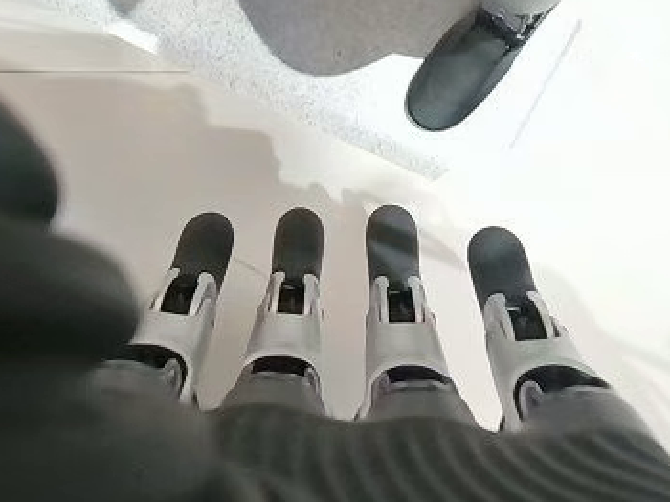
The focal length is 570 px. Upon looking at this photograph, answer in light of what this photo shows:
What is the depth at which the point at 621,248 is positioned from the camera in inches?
22.62

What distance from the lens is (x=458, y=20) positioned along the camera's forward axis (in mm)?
522

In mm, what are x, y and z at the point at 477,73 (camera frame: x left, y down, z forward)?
(-126, -158, 513)

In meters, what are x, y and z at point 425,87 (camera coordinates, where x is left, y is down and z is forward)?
(-0.082, -0.150, 0.524)

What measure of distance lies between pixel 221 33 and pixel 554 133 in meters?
0.328

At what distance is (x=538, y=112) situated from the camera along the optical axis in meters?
0.544

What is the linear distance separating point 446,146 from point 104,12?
35.3 cm

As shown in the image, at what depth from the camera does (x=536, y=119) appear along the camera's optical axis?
545 mm

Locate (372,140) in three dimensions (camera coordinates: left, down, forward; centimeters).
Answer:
(-3.6, -10.8, 55.5)

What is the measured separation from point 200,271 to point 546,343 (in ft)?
0.223

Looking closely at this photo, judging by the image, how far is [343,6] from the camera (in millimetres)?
521

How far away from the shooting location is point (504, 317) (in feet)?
0.347

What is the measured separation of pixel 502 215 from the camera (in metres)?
0.549

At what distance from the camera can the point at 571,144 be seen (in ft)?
1.805

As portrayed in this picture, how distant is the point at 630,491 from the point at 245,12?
1.760 feet

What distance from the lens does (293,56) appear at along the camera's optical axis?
53.4cm
